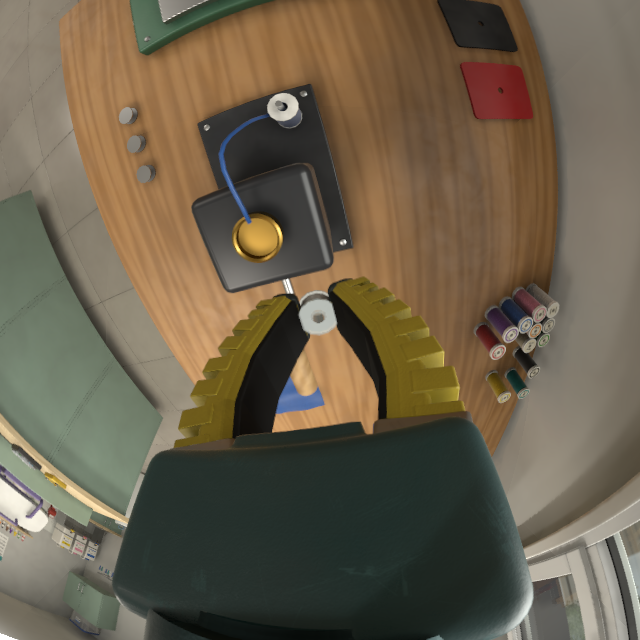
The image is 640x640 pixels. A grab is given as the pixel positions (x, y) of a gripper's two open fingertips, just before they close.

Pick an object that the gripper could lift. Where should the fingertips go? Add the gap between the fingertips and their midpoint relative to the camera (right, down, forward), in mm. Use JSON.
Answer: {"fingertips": [[146, 157], [149, 190]], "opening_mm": 41, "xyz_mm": [-196, -166, 236]}

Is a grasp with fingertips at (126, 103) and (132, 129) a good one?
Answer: Yes

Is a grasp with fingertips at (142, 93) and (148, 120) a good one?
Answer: No

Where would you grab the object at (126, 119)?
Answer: [[126, 132], [135, 99]]

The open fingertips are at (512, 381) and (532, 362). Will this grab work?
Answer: No

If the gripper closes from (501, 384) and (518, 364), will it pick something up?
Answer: No

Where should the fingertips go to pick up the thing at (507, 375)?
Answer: [[505, 389], [525, 373]]

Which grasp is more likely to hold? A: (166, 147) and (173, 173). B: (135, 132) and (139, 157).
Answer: B

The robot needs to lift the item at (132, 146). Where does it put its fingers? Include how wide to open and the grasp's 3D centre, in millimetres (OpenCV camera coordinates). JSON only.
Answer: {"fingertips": [[136, 161], [140, 127]], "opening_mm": 42, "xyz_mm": [-205, -198, 215]}

